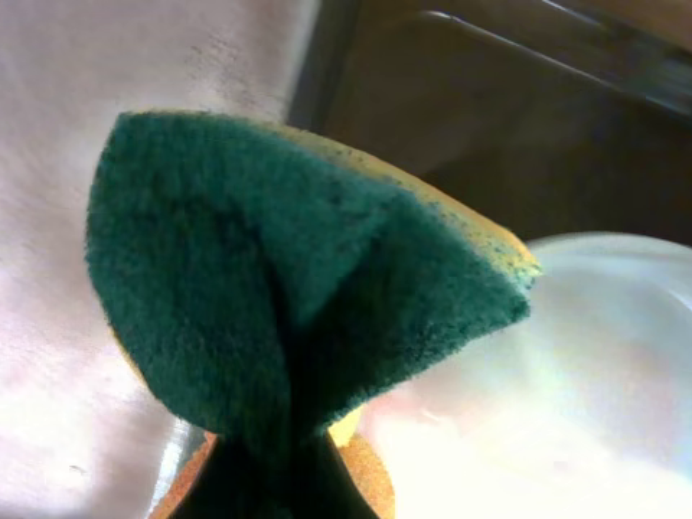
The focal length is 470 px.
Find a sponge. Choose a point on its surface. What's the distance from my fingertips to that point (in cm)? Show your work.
Where the fingertips would meet: at (273, 426), depth ≈ 9.5 cm
Sponge: at (297, 274), depth ≈ 8.0 cm
Forward = object depth - fingertip depth = 8.0 - 9.5 = -1.5 cm
Right of the fingertips ≈ 0.4 cm
Down from the fingertips ≈ -3.1 cm
Distance = √(forward² + right² + down²) = √((-1.5)² + 0.4² + (-3.1)²) = 3.5 cm
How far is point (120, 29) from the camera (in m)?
0.15
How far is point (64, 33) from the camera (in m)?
0.15
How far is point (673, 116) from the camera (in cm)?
19.4
